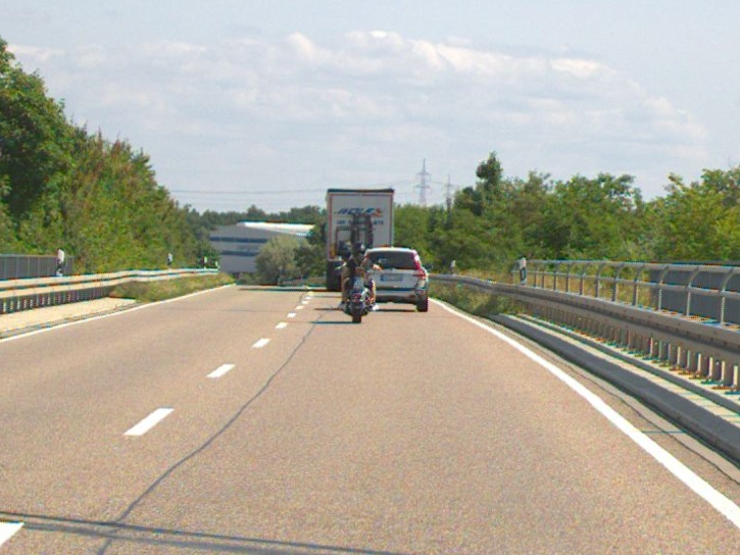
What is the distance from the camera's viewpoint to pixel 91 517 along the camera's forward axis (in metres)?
19.1

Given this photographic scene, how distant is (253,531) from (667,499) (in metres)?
3.60

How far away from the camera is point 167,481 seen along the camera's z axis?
2220 centimetres

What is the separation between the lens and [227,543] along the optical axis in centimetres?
1776

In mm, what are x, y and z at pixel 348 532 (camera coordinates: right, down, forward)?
(-112, 1338, 18510)

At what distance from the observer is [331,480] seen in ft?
73.4

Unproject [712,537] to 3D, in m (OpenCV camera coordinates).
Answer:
(1.80, 1.35, 18.34)

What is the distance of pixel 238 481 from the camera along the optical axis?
73.1 ft

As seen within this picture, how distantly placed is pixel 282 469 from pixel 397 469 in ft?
2.70

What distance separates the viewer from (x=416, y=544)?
58.4 ft

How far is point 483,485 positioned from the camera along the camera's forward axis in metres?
22.1

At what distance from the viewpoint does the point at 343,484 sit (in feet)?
72.4

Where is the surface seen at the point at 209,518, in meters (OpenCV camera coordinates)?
(-0.87, 1.31, 19.15)

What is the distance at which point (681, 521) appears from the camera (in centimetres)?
1941
